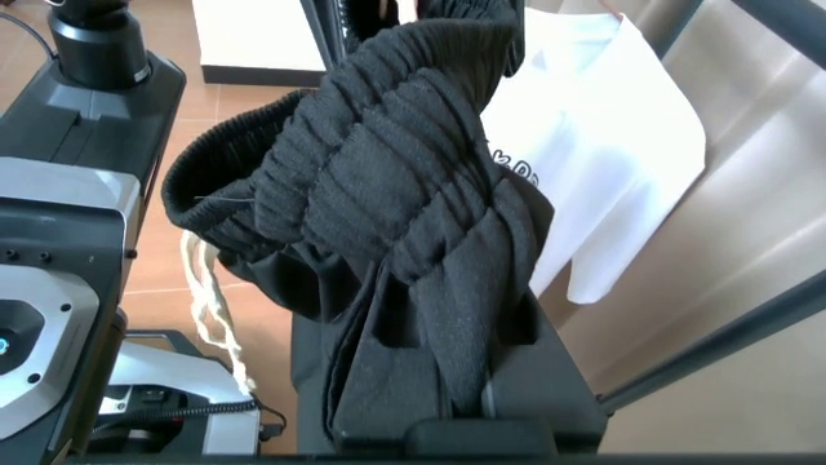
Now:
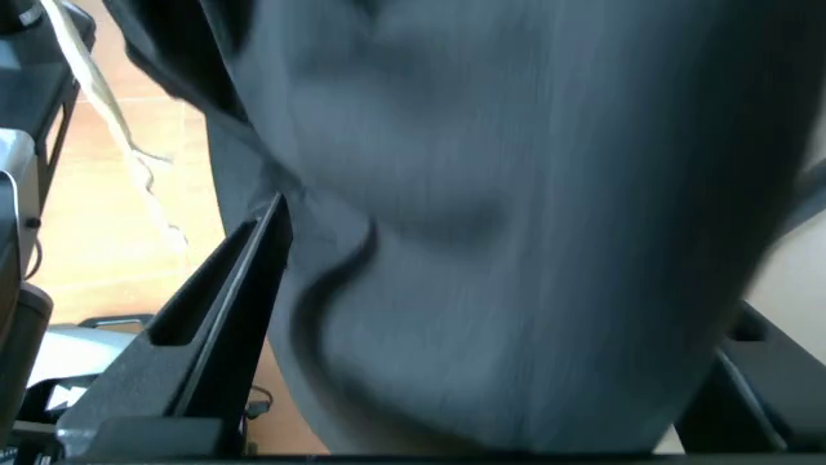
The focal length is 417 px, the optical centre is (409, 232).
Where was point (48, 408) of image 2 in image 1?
hidden
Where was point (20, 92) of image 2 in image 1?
[129, 140]
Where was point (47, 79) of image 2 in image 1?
[150, 129]
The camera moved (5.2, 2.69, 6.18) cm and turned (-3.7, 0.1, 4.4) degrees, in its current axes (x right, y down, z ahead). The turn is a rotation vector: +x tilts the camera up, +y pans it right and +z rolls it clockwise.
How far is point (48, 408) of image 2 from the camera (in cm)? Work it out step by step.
Same point in image 1: hidden, so can't triangulate
Depth ≈ 81.6 cm
